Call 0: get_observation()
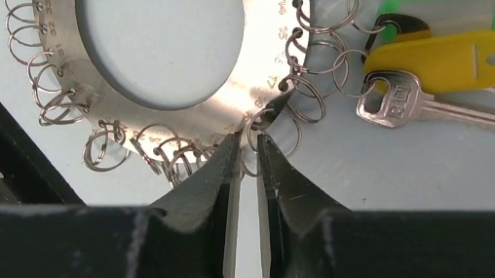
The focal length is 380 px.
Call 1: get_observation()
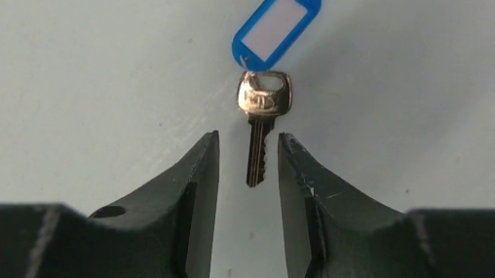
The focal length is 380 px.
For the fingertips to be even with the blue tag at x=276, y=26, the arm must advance 5.2 cm.
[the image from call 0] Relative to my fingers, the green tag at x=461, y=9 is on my right.
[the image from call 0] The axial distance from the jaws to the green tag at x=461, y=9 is 2.3 cm.
